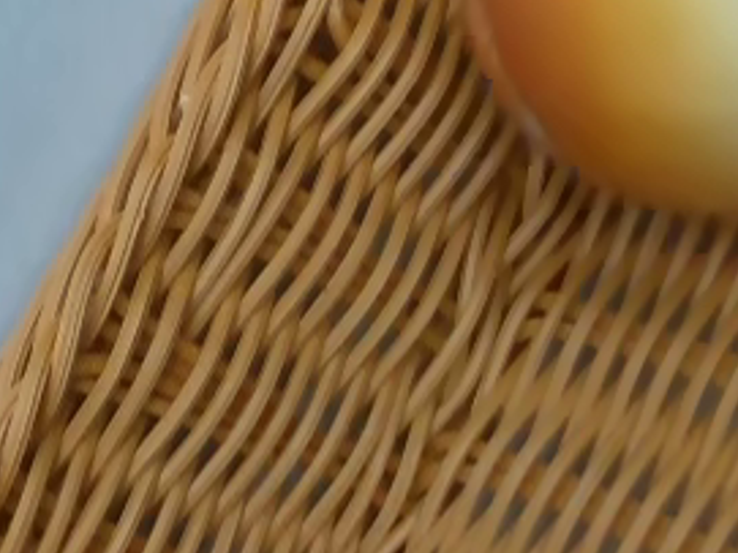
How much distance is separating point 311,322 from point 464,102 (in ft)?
0.121

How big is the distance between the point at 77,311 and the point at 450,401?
0.057 meters

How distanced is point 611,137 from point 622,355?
3.7 centimetres

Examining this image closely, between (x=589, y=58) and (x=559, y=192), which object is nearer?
(x=589, y=58)

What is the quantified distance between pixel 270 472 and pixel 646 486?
5.1cm

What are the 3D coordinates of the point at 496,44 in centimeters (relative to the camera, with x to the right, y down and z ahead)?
(1.7, -3.0, 21.6)

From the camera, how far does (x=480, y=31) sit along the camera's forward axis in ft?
0.722

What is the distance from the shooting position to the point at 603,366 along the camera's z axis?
22.8 cm

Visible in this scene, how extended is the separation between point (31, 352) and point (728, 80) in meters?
0.091

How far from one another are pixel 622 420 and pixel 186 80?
7.4cm

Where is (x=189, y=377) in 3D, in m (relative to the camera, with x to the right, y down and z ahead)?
(-0.023, 0.013, 0.215)

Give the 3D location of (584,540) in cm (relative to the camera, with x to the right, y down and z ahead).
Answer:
(2.9, 3.5, 21.9)

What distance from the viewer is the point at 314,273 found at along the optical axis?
0.221m

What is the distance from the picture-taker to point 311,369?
22.4 cm

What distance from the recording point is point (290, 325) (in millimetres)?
222

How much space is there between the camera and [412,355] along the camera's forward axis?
0.232m

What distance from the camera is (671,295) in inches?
8.96

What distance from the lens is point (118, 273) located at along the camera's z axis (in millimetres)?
207

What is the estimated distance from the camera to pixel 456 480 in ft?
0.755
